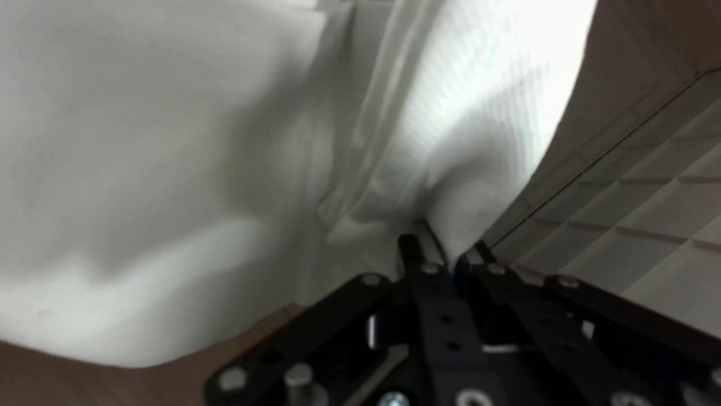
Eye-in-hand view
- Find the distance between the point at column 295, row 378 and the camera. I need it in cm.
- Roughly 8.7 centimetres from the viewpoint.
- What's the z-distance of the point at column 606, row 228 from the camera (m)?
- Its depth is about 0.256 metres.
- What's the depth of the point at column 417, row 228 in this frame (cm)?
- Close to 16.4 centimetres.
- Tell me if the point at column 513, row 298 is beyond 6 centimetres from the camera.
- yes
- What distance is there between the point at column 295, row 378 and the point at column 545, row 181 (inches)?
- That's roughly 12.9 inches.
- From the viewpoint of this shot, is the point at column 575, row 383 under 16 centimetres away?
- yes
